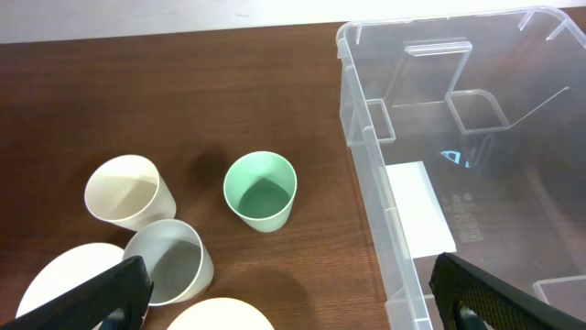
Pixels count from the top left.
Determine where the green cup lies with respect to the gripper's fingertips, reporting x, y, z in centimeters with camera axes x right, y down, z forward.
(-3.9, -1.9, 27.4)
